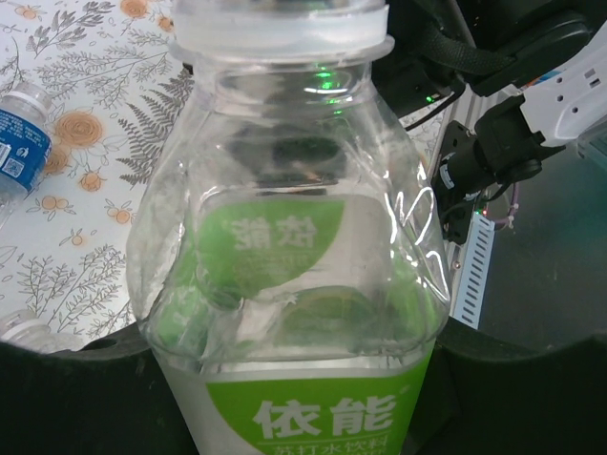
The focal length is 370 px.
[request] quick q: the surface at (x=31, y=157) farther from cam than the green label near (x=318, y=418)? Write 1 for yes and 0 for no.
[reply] 1
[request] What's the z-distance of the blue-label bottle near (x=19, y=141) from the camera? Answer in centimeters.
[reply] 28.3 cm
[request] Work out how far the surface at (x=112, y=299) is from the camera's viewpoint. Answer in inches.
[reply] 12.7 in
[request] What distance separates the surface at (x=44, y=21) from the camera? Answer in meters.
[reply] 0.381 m
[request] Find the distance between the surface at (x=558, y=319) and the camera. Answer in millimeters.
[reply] 534 mm
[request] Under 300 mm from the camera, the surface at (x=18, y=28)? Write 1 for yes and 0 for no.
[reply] 0
